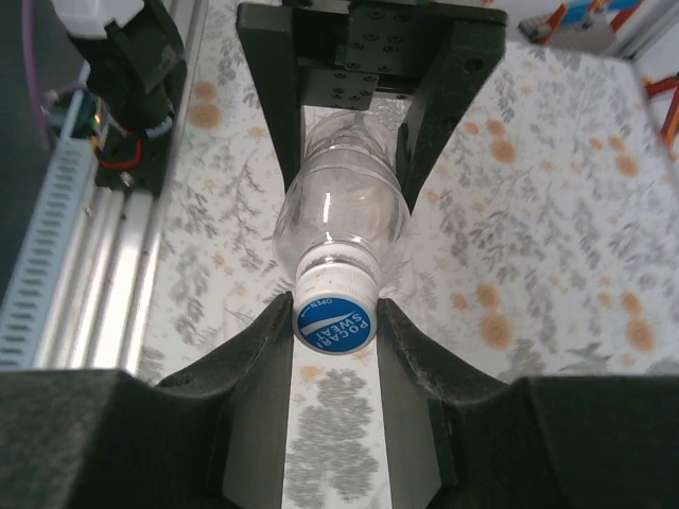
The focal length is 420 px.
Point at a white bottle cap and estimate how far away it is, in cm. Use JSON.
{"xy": [335, 292], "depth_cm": 13.4}
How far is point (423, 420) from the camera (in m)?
0.07
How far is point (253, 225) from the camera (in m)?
0.47
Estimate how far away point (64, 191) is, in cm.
45.0
